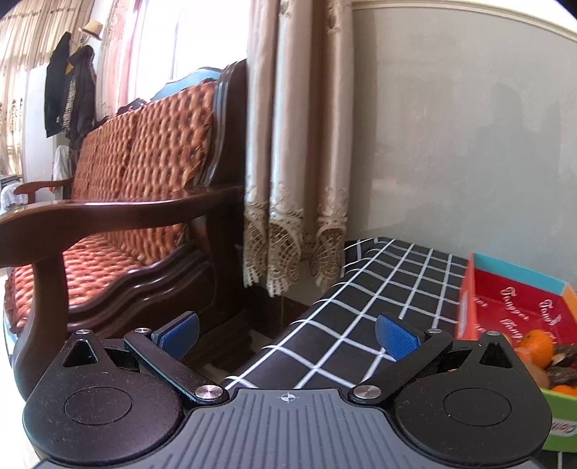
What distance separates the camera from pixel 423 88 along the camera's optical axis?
0.422m

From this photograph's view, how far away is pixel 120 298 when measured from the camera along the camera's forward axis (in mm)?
458

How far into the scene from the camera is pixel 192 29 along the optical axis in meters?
0.834

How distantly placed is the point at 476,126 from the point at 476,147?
0.136 ft

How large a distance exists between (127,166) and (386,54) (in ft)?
2.886

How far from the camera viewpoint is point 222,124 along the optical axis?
55.5cm

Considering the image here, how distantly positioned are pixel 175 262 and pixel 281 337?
0.417m

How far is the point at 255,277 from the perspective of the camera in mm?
555

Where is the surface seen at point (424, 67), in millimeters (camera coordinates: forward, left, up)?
(402, -276, 366)

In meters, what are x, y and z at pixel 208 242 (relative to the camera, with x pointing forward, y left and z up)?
(0.582, 0.178, 0.014)

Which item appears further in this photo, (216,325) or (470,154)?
(216,325)

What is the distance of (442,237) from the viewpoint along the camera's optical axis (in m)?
0.487

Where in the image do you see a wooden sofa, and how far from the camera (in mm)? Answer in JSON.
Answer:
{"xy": [119, 217], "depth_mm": 359}

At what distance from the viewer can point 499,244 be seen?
415mm

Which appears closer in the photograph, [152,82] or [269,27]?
[269,27]

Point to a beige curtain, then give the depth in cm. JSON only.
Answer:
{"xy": [299, 144], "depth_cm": 46.4}

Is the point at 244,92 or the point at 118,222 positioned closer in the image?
the point at 118,222

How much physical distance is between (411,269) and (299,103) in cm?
33.9

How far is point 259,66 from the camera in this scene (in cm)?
42.5
